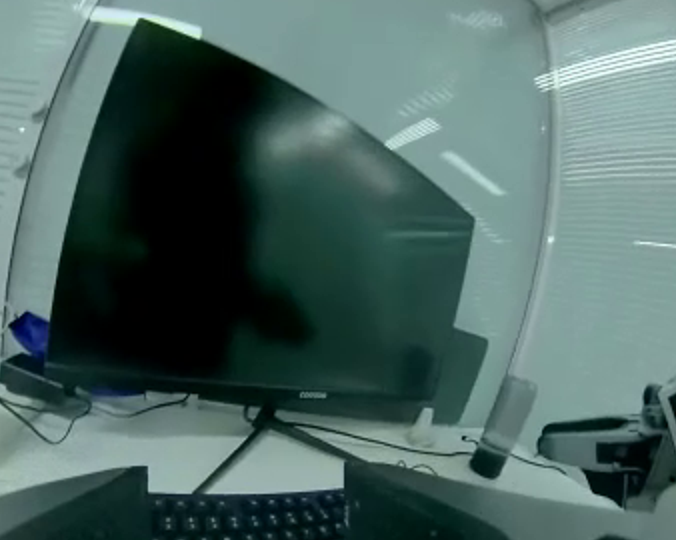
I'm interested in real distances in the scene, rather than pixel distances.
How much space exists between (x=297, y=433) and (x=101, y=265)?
366mm

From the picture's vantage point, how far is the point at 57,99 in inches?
13.02

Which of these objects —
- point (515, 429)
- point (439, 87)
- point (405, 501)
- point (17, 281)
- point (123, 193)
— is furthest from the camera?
point (439, 87)

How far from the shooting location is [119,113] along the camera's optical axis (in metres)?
0.21

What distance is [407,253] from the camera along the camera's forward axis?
0.46 metres

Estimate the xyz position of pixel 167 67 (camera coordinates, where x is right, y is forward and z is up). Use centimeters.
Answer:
(-14.5, 23.4, 20.0)

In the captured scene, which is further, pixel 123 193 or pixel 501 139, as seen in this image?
pixel 501 139

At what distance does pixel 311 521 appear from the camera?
8.84 inches

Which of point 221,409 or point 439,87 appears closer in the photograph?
point 221,409

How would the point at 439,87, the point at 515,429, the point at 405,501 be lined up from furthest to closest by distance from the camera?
the point at 439,87 → the point at 515,429 → the point at 405,501

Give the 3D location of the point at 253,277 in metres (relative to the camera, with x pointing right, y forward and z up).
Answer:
(-0.085, 0.300, -0.006)

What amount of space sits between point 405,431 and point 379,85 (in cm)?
73.3

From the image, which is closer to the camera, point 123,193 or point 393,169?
point 123,193

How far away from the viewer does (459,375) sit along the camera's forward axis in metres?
0.71

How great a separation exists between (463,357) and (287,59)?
0.73 metres

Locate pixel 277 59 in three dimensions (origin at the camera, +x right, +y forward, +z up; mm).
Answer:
(-92, 516, 397)

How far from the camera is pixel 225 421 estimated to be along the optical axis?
405 millimetres

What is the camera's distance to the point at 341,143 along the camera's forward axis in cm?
37.2

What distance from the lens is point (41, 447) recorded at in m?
0.18

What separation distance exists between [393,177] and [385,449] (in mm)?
454

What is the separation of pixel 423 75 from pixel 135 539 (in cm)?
86.9

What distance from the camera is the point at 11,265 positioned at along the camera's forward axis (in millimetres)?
299

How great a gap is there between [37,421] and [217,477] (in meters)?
0.24
